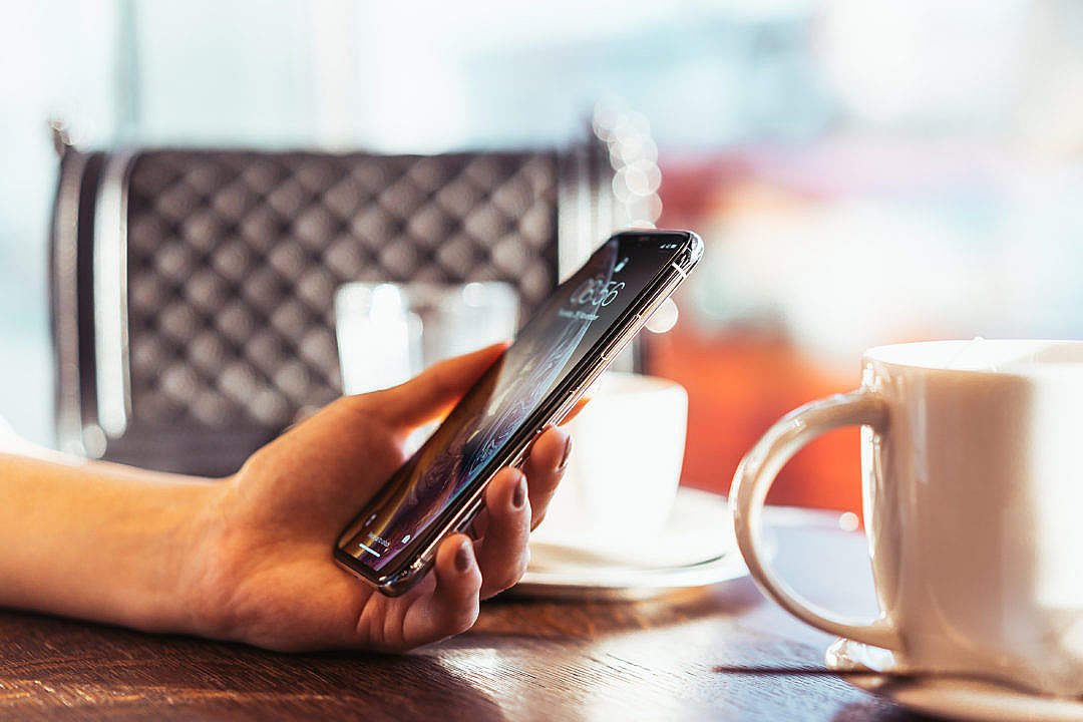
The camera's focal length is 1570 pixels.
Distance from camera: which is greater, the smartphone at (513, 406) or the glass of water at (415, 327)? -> glass of water
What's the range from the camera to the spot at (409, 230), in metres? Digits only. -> 1.060
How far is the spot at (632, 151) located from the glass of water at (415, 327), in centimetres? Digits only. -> 32.3
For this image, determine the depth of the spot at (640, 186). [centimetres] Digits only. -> 104.0
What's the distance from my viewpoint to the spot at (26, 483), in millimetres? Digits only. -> 529
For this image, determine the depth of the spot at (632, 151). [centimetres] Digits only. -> 104.1
